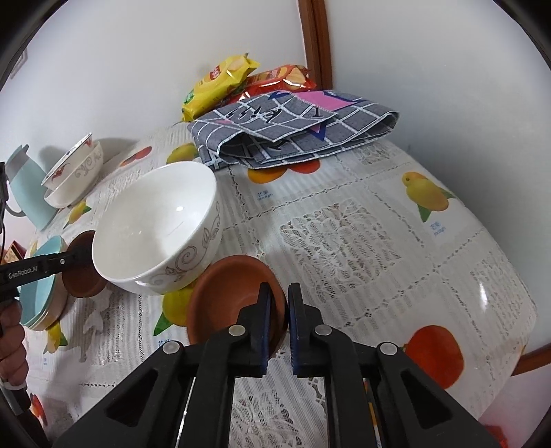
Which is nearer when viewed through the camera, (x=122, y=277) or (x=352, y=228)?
(x=122, y=277)

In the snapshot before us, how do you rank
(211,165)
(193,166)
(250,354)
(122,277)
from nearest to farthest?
(250,354)
(122,277)
(193,166)
(211,165)

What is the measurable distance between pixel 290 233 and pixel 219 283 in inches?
3.14

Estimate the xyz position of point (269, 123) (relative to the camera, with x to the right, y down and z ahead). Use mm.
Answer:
(-15, -149, 257)

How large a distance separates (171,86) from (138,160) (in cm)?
22.3

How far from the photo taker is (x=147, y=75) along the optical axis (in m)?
0.326

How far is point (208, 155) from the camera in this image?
0.782 ft

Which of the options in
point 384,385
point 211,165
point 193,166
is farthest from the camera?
point 211,165

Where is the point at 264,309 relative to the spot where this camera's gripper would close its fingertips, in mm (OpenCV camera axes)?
(-8, -3, -39)

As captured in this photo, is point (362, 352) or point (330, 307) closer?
point (362, 352)

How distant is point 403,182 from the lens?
19.4cm

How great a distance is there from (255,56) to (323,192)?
47.6 centimetres

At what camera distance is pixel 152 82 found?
1.132 feet

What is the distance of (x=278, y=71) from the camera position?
1.131 feet

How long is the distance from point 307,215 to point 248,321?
0.402 feet

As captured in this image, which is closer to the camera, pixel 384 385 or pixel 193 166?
pixel 384 385

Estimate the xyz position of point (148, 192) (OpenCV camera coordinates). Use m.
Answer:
(-0.128, -0.042, 0.176)

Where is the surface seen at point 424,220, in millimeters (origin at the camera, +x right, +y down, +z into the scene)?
(132, -14, 161)

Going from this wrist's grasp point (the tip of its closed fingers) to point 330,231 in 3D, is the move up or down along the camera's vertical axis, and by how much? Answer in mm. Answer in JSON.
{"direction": "up", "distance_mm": 39}

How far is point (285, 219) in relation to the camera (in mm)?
188

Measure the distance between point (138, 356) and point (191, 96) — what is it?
1.432 ft

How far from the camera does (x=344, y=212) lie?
0.183 m

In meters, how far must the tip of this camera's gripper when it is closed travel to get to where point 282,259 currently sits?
0.040

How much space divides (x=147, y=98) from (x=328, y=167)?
48.5 centimetres

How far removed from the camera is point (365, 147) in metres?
0.243

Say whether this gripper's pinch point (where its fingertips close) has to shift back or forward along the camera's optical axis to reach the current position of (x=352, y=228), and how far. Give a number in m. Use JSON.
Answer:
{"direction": "forward", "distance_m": 0.042}

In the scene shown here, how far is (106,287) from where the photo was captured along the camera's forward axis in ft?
0.551
